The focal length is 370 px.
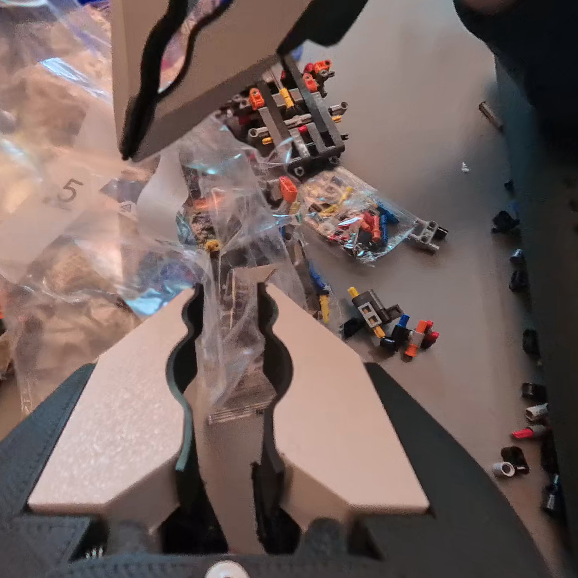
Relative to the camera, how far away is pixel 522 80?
0.971ft

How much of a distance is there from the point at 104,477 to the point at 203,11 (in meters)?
0.41

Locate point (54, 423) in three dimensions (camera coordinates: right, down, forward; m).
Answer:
(-0.048, 0.028, 0.068)

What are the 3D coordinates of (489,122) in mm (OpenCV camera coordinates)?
(173, -145, 386)

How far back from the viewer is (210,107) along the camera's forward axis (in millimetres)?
133

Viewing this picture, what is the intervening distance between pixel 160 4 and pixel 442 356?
9.35 inches

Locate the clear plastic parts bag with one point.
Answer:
(55, 152)

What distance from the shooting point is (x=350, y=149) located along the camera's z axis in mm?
349

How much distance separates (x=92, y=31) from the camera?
0.31m

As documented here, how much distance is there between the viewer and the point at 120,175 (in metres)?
0.27

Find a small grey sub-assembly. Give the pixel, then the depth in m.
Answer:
(375,311), 0.255 m

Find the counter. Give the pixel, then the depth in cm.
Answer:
[412, 84], 40.2 cm

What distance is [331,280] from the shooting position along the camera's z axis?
0.28 meters

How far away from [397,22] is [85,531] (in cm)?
53.2

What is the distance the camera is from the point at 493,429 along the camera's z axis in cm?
24.0

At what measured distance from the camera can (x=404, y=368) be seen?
252 millimetres
